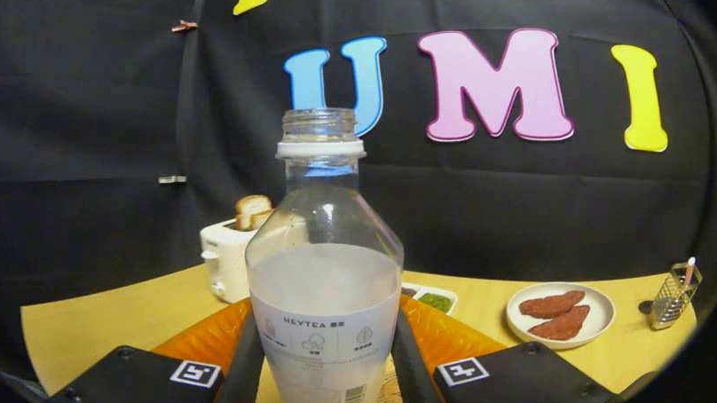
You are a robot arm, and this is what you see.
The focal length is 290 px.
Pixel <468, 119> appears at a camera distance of 597 millimetres.
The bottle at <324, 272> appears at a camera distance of 93 millimetres.
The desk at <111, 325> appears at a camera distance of 362 millimetres.
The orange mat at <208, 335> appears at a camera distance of 96 millimetres.
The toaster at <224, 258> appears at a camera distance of 474 millimetres.
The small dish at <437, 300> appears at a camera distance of 475 millimetres.
